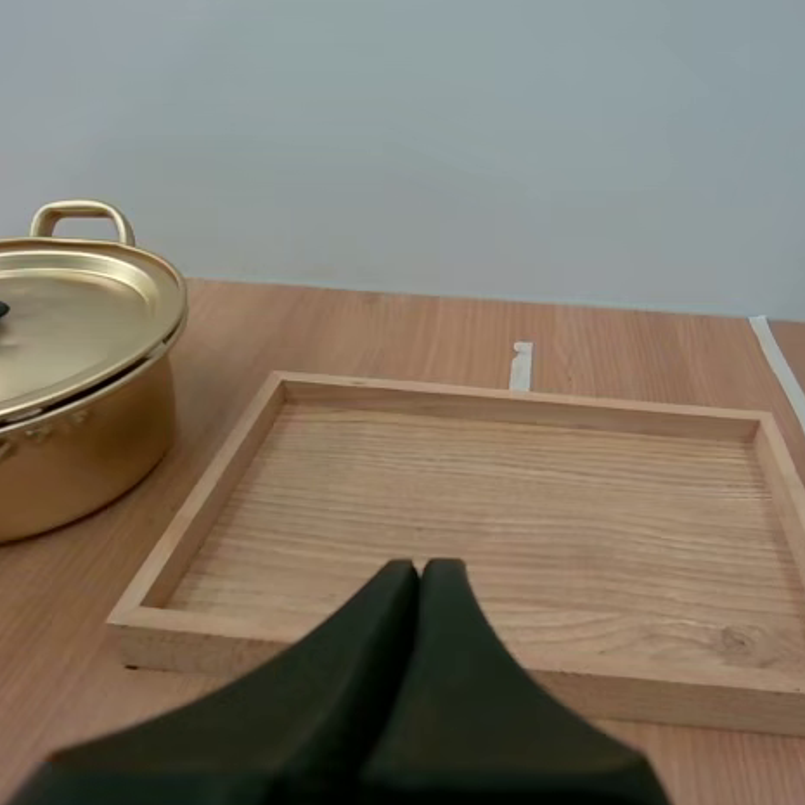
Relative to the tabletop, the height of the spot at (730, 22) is 18 cm.
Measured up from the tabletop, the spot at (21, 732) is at 0 cm.
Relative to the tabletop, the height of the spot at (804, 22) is 18 cm.
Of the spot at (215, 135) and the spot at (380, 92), the spot at (380, 92) is higher.
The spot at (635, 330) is 0 cm above the tabletop.
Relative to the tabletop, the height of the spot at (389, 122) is 12 cm.
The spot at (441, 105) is 13 cm above the tabletop.
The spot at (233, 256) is 2 cm above the tabletop.
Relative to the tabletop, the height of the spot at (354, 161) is 9 cm.
